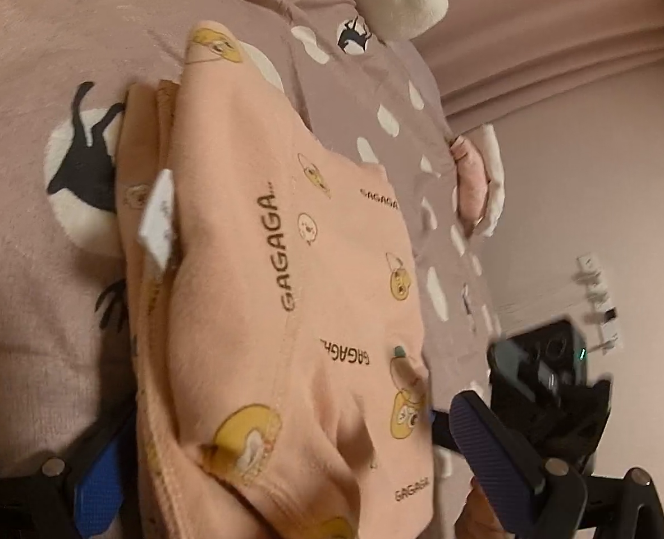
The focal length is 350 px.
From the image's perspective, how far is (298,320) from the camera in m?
0.10

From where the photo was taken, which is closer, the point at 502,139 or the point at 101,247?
the point at 101,247

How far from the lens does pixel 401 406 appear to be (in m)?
0.16

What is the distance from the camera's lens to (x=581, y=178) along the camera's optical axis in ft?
4.17

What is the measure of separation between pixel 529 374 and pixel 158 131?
0.651 ft

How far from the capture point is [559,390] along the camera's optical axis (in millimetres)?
143

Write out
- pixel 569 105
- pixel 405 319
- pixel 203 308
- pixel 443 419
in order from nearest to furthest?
pixel 203 308
pixel 405 319
pixel 443 419
pixel 569 105

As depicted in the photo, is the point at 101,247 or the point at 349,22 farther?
the point at 349,22

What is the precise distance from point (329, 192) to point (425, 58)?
151.7 cm

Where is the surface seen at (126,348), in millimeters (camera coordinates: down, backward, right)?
(24, -92, -64)

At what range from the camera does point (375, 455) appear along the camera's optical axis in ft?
0.42

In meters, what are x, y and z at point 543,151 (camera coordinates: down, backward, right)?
(-0.604, -1.417, 1.056)

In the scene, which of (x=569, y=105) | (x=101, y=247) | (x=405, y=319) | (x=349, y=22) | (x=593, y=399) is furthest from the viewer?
(x=569, y=105)

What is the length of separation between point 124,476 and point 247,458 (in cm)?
3.9

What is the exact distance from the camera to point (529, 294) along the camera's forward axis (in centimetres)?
125.9

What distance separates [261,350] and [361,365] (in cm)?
7.1

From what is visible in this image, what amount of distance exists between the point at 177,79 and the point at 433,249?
411 millimetres

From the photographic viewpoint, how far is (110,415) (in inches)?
3.06

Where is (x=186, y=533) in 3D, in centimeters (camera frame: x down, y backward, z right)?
(6.1, -5.7, -3.3)

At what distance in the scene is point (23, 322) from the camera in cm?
6.5

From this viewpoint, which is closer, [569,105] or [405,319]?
[405,319]

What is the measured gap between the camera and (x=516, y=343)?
0.810 feet
